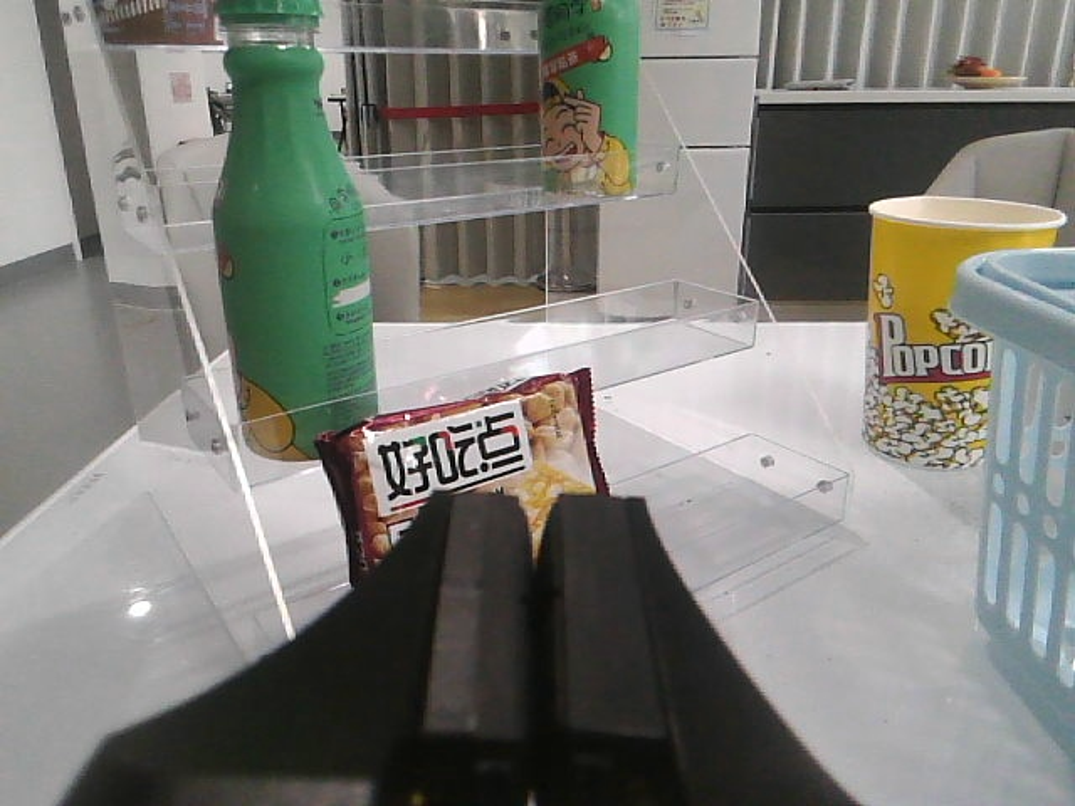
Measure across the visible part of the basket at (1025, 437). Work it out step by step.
True size ≈ 19.8 cm
Edges: (1013, 251), (1013, 682)
Size in the image = 682 − 251 = 431 px
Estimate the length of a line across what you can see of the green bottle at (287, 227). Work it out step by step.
True size ≈ 6.5 cm
Edges: (213, 235), (365, 219)
Size in the image = √((365 − 213)² + (235 − 219)²) = 153 px
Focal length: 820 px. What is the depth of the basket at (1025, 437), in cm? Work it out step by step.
Distance = focal length × true size / size in the image = 820 × 19.8 / 431 = 37.7 cm
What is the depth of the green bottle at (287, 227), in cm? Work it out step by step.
Distance = focal length × true size / size in the image = 820 × 6.5 / 153 = 34.8 cm
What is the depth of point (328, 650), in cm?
7.5
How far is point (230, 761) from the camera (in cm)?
5.9
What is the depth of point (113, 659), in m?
0.407
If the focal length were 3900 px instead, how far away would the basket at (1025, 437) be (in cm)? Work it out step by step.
Distance = focal length × true size / size in the image = 3900 × 19.8 / 431 = 179.2 cm
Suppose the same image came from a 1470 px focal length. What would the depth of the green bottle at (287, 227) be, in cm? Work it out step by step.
Distance = focal length × true size / size in the image = 1470 × 6.5 / 153 = 62.5 cm
